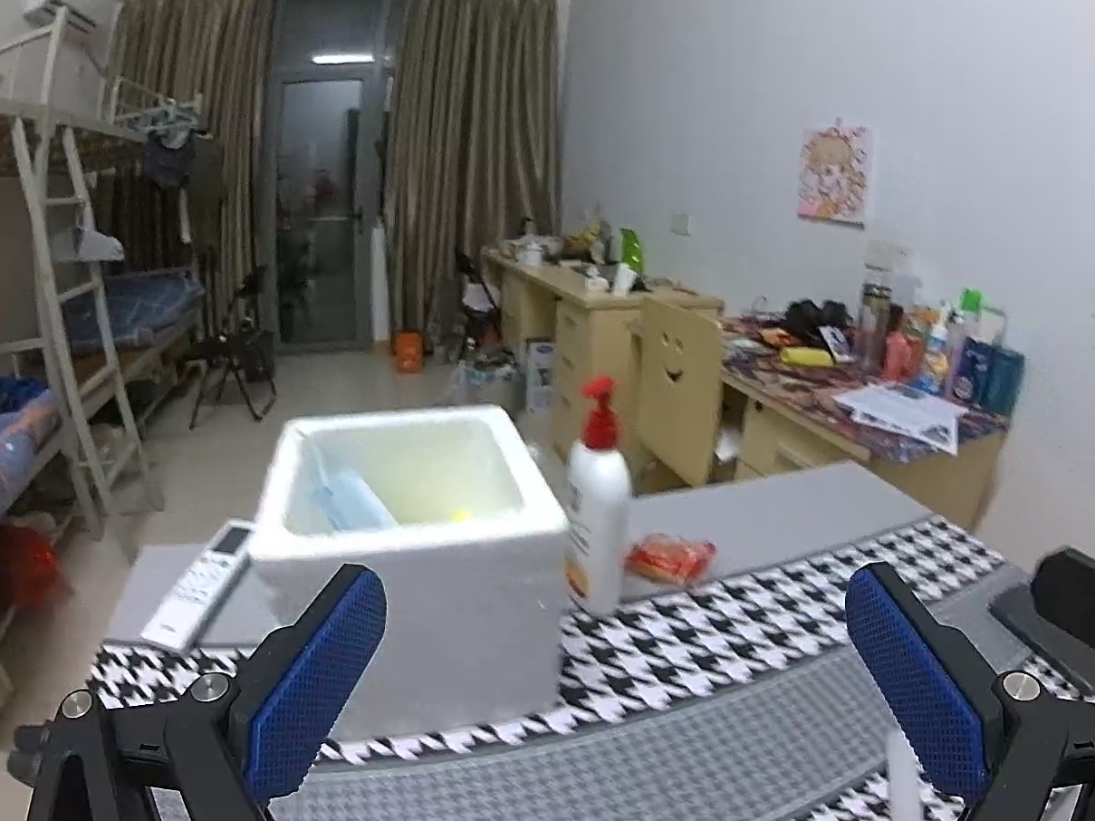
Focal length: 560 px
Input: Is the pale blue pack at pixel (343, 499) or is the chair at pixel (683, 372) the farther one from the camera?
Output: Probably the chair.
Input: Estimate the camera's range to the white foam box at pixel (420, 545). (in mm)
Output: About 265 mm from the camera.
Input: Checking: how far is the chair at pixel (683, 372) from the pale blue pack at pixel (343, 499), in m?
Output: That's roughly 1.046 m.
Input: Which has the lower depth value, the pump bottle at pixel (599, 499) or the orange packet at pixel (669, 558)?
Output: The pump bottle is nearer the lens.
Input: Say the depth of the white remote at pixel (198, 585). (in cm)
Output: It's about 37.5 cm away.
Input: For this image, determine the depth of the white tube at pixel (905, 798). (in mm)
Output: Depth: 259 mm.
